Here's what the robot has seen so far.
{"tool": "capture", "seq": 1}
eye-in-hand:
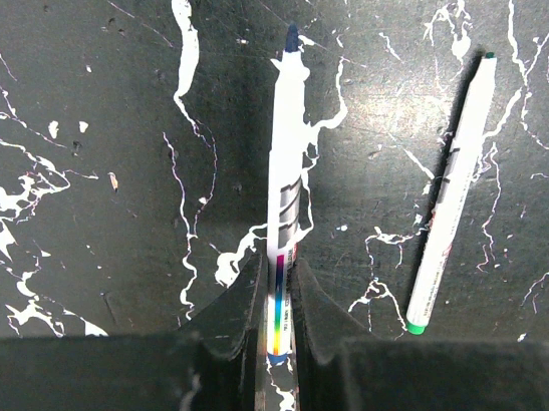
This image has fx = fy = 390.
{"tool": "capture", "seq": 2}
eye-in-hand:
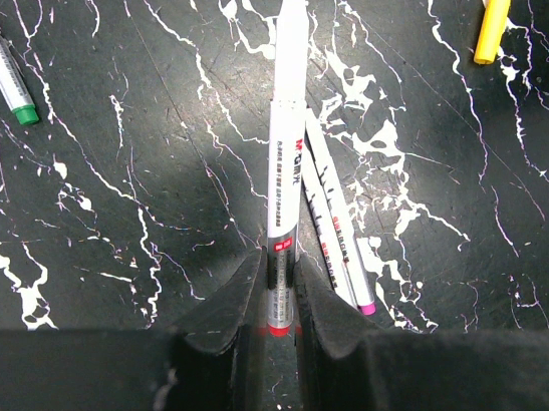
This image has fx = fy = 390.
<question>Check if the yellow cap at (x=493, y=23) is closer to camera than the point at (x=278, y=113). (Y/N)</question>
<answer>N.</answer>
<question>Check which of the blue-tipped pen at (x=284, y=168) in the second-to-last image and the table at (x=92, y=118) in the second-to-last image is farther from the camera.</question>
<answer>The table.</answer>
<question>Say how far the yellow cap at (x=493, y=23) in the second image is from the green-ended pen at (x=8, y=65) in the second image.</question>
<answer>About 25.8cm.</answer>
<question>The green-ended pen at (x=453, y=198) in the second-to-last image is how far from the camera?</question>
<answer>About 15.1cm.</answer>
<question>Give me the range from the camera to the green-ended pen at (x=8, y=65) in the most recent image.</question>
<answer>About 19.5cm.</answer>
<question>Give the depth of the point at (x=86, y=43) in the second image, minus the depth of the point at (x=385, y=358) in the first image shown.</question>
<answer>17.3cm.</answer>
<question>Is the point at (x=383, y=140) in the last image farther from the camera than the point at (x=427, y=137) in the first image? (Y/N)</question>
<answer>Y.</answer>
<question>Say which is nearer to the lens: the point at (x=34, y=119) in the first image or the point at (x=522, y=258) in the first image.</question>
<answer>The point at (x=34, y=119) in the first image.</answer>
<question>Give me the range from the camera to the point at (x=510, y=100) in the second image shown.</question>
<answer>About 23.8cm.</answer>
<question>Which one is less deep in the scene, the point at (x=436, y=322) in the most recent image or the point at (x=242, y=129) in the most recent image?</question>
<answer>The point at (x=242, y=129) in the most recent image.</answer>
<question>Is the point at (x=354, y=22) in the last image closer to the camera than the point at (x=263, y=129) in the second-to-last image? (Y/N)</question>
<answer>N.</answer>
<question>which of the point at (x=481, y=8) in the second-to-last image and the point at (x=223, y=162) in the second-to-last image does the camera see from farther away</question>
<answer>The point at (x=223, y=162) in the second-to-last image.</answer>
